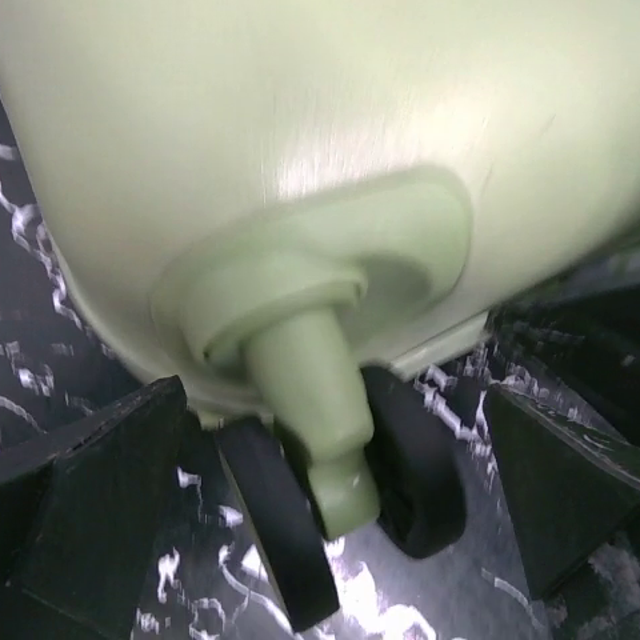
> If the robot pushed the small wheel located at (x=276, y=507) sideways toward the caster wheel located at (x=410, y=452), would it push to the right or left, as seen by the camera?
right
> Suppose the small wheel located at (x=276, y=507) is dragged straight away from the caster wheel located at (x=410, y=452). Which way does it move in the camera's view, left or right?
left
